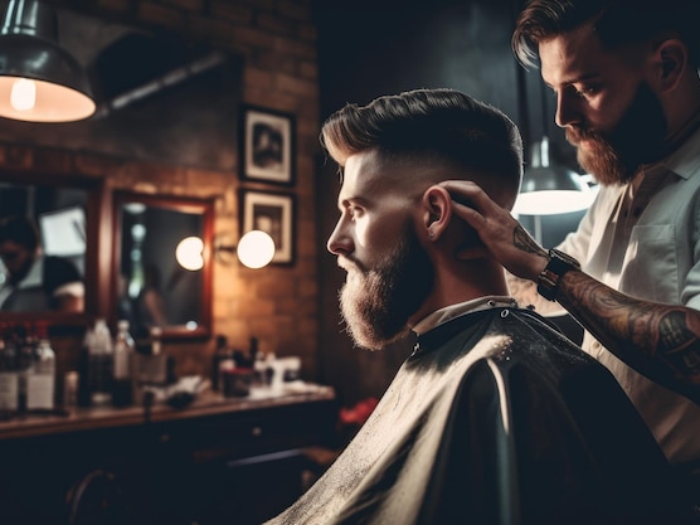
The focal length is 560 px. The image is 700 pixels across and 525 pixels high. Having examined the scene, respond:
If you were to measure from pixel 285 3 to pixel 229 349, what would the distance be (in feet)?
8.34

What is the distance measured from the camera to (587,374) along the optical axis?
40.5 inches

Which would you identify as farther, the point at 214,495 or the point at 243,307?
the point at 243,307

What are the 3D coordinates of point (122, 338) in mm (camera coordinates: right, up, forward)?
(-1164, -387, 2822)

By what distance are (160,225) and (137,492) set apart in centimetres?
152

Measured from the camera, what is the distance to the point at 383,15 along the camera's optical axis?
3.76 meters

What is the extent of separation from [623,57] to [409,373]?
2.77 feet

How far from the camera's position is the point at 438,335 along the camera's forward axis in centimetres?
121

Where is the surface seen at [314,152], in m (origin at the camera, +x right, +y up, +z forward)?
(-0.27, 0.81, 4.14)

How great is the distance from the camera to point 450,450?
904 mm

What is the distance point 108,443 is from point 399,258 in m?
1.85

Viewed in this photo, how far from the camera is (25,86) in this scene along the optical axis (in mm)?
2070

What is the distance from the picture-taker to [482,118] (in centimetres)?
125

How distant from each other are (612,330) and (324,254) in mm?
3119

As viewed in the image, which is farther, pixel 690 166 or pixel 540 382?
pixel 690 166

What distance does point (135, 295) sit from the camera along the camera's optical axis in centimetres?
314

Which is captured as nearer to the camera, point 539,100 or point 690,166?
point 690,166

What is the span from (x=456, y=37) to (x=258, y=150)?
1.47m

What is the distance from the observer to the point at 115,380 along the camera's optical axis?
8.82 feet

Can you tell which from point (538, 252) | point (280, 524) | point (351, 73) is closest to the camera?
point (538, 252)

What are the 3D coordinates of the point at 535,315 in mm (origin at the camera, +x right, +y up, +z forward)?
(385, -110, 1169)

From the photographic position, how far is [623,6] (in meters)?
1.23

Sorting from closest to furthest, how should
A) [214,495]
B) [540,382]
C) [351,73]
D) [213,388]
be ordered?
[540,382], [214,495], [213,388], [351,73]
